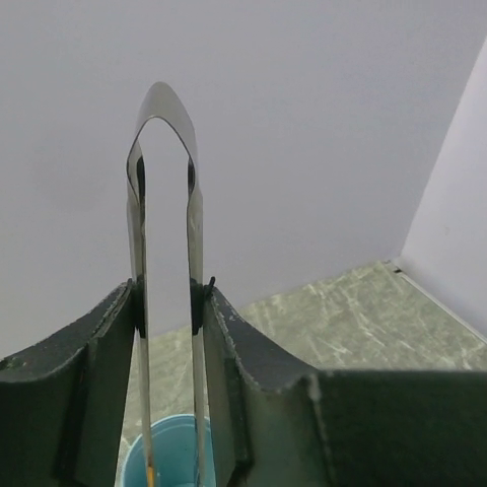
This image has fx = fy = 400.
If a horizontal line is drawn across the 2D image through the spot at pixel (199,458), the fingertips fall above it.
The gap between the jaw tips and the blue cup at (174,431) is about 26.5cm.
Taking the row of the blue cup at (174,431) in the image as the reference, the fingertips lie above it.
